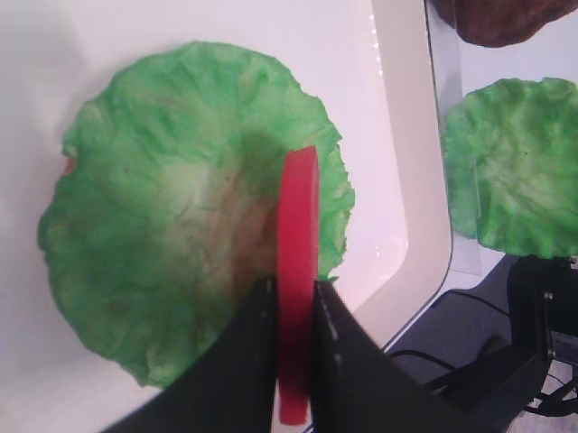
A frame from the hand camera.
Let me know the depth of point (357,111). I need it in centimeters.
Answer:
Approximately 22.4 centimeters.
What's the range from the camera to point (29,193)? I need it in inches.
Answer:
Approximately 5.1 inches.
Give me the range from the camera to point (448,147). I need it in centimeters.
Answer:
Approximately 26.5 centimeters.
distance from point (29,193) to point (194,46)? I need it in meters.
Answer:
Approximately 0.066 meters.
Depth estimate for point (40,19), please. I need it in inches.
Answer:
Approximately 5.0 inches.
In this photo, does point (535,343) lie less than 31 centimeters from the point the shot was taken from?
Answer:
No.
